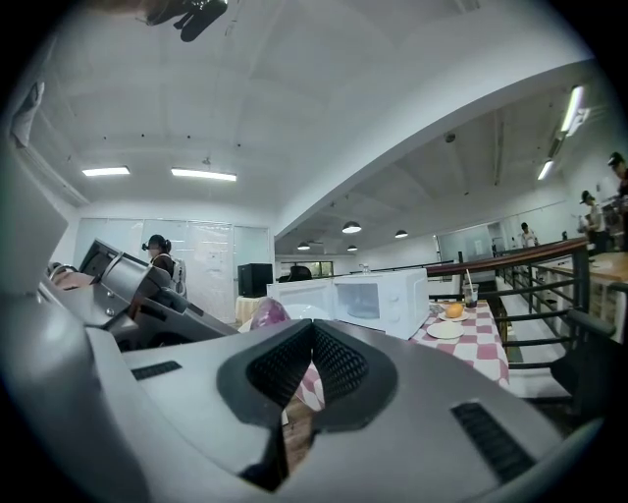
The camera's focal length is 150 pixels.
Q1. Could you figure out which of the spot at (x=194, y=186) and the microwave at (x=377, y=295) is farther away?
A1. The spot at (x=194, y=186)

